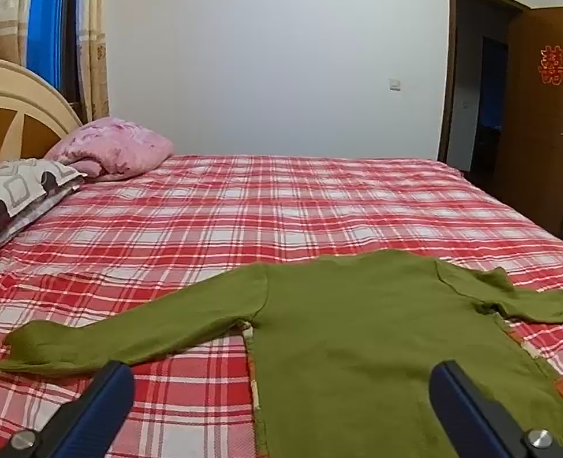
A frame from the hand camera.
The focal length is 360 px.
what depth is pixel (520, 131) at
Around 97.8 inches
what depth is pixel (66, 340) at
Around 15.5 inches
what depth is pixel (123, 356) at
Around 15.2 inches
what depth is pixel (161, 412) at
Around 13.1 inches
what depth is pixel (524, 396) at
Around 13.0 inches
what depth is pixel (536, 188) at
Around 92.0 inches
